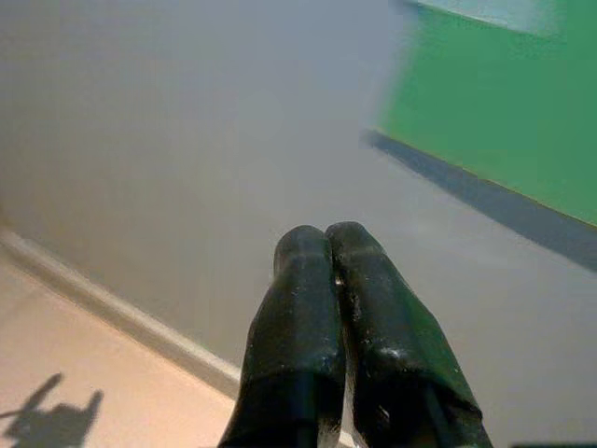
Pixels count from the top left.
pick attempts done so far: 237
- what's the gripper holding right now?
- nothing, it looks empty
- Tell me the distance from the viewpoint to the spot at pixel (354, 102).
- 292 mm
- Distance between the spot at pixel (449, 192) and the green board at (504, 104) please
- 75 mm
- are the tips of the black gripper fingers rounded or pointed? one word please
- rounded
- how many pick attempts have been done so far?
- 237 pick attempts
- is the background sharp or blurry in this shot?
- the background looks fairly soft and blurry.
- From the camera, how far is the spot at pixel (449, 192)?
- 292 mm
